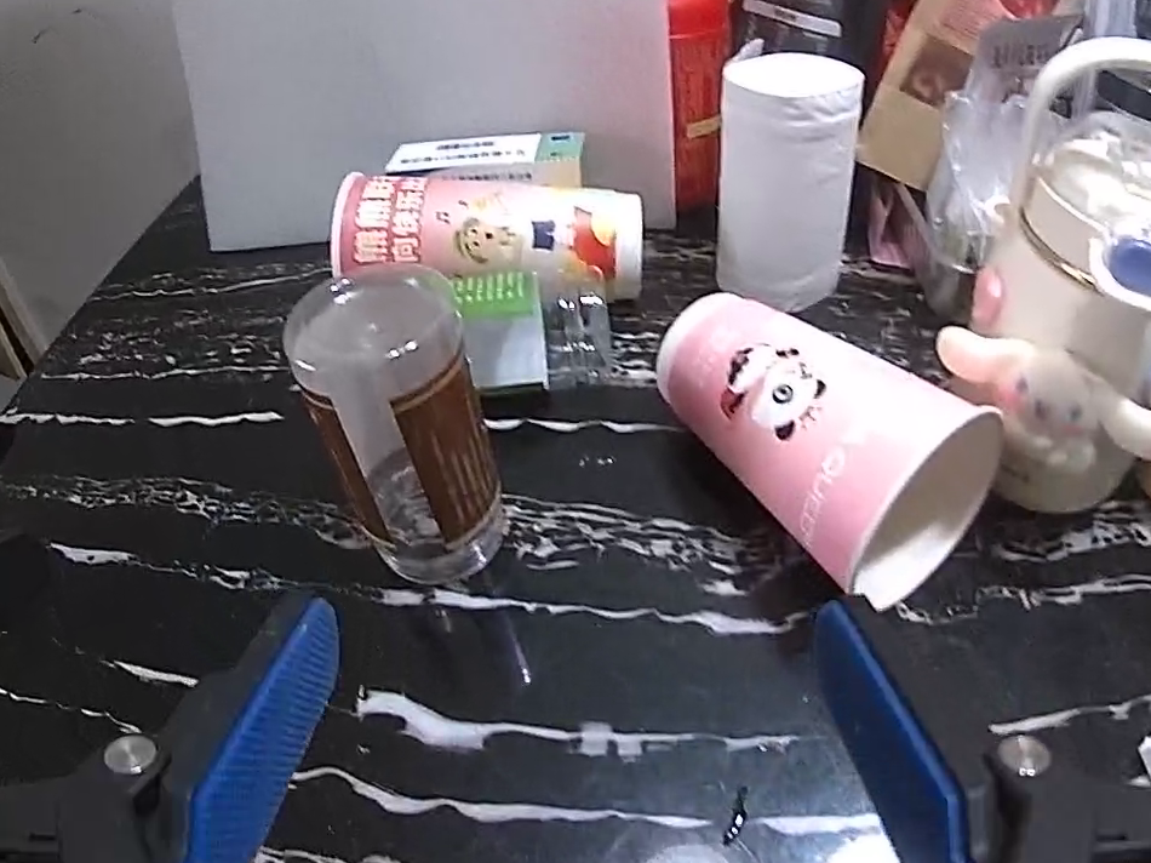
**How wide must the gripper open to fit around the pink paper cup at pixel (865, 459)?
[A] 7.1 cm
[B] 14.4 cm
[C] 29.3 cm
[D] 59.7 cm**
[A] 7.1 cm

